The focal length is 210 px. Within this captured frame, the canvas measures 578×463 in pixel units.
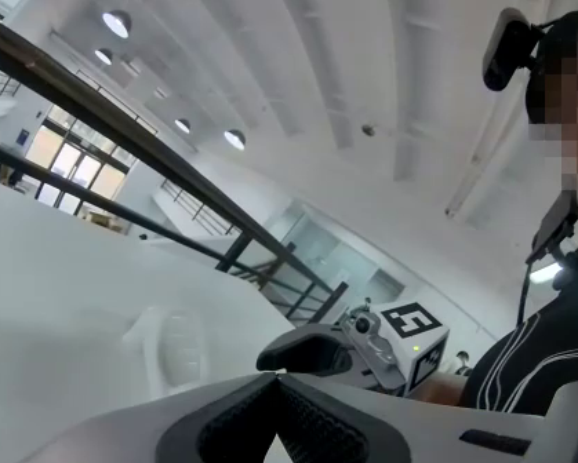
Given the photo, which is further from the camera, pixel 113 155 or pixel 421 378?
pixel 113 155

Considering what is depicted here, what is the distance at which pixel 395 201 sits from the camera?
440.9cm

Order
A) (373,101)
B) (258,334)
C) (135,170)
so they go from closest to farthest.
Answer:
1. (258,334)
2. (373,101)
3. (135,170)

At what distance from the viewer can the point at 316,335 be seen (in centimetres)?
22.1

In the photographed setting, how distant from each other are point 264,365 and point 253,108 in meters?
6.418

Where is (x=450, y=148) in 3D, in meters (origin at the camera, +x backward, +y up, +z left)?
(-2.969, 1.459, -2.623)

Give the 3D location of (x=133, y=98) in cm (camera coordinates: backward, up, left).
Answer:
(-513.8, 440.1, 465.3)

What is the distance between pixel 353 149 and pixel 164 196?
5.750m

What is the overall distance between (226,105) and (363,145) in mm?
4066

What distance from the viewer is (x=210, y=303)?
0.527 meters

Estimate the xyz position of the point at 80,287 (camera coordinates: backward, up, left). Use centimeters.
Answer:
(-21.2, -6.7, 30.3)

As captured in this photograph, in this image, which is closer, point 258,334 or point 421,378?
point 421,378

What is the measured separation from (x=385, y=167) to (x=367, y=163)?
46.6cm

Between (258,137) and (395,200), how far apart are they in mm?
4425

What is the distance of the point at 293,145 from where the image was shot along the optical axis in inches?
232.01

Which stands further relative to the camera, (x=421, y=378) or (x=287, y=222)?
(x=287, y=222)

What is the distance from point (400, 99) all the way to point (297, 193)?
3.063 m

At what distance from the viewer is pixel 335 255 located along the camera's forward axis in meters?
5.966

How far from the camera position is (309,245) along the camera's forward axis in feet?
20.426

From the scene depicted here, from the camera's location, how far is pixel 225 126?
688.2 centimetres

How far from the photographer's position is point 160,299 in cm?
35.4

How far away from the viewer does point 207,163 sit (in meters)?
7.014

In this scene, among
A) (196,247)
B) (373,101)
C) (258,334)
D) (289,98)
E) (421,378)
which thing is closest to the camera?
(421,378)
